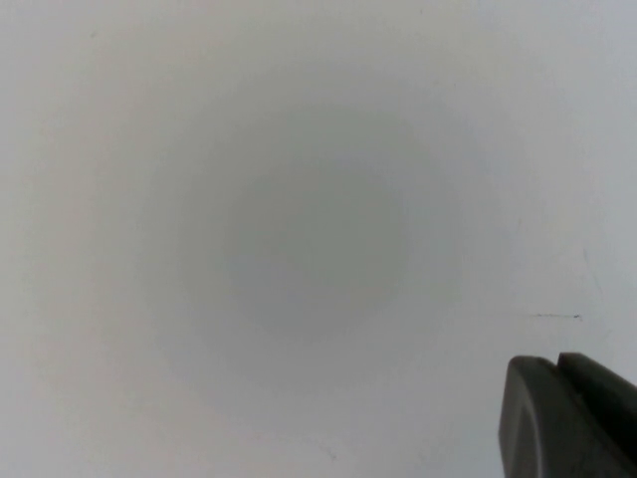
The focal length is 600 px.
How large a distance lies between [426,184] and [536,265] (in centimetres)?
14.0

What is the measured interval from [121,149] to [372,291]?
228 millimetres

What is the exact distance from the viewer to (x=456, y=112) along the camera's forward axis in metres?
0.498

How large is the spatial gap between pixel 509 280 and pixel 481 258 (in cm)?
3.7

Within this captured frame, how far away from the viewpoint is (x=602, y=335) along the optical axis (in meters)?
0.582

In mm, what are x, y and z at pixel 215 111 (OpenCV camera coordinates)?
(-82, -105, 472)

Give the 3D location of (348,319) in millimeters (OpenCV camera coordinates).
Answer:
(23, 62, 503)

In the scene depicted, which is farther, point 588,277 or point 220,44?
point 588,277

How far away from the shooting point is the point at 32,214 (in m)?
0.456

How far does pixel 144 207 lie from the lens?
470mm

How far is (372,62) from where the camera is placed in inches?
19.09

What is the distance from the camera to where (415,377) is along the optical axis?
523mm

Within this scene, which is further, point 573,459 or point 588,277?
point 588,277

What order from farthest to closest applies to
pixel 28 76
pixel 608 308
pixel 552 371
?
pixel 608 308 → pixel 28 76 → pixel 552 371

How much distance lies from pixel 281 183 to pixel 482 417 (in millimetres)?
282

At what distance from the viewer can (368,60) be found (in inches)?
19.07

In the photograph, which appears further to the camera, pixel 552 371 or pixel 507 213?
pixel 507 213

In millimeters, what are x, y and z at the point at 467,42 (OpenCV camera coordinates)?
(119, -166, 499)

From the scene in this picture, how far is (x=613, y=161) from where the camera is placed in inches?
22.13

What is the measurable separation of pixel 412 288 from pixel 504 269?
0.092 meters

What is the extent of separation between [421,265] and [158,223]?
0.217 meters

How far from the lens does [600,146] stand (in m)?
0.556

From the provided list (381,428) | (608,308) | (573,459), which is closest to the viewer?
(573,459)
